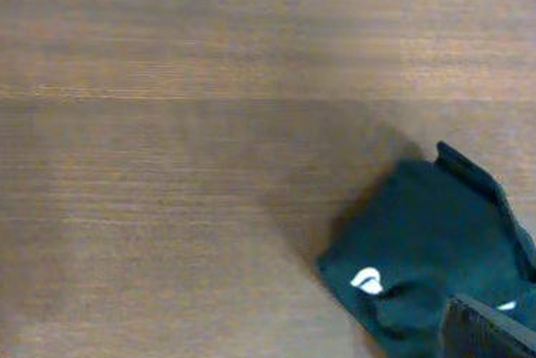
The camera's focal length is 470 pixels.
**Question:** Relative to where the hand is now, is the dark cloth near (x=435, y=234) left or right? Tell me briefly.
**Answer:** Right, no doubt.

